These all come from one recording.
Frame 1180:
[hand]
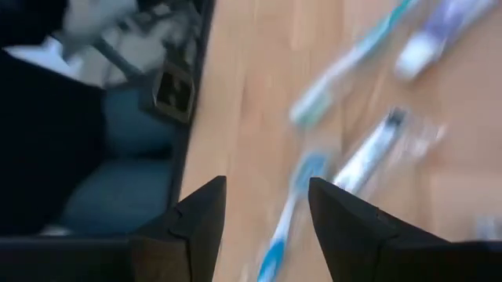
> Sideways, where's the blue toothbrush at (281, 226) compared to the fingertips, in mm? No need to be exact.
For the blue toothbrush at (281, 226): 14 millimetres to the right.
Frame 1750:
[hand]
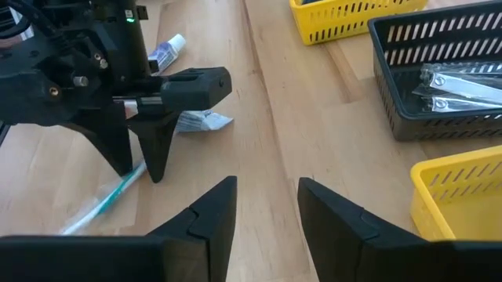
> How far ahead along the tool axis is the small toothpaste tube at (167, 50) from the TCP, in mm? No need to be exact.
245 millimetres forward.
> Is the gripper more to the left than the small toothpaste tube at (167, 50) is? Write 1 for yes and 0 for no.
0
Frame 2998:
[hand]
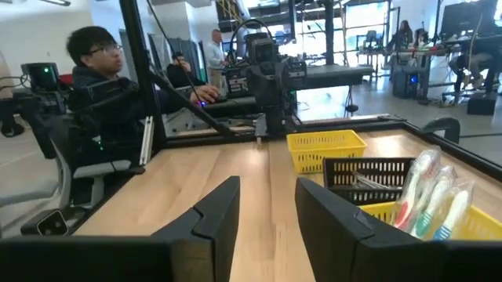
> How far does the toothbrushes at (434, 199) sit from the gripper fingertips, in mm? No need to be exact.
The fingertips are 287 millimetres from the toothbrushes at (434, 199).
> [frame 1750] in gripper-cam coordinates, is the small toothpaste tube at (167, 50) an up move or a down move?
Go up to aim at the small toothpaste tube at (167, 50).
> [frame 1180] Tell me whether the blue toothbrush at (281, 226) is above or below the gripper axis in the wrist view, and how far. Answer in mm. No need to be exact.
Go 70 millimetres down.
